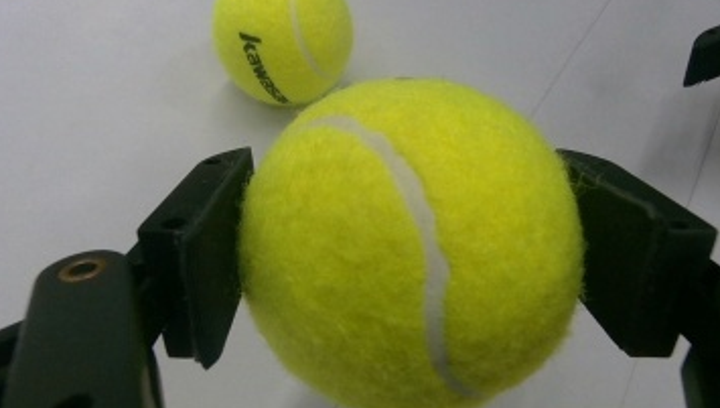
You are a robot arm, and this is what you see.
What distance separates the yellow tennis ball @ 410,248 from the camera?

2.8 inches

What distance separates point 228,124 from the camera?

8.9 inches

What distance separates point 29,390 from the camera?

2.0 inches

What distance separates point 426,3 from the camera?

11.6 inches

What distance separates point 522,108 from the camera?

9.8 inches

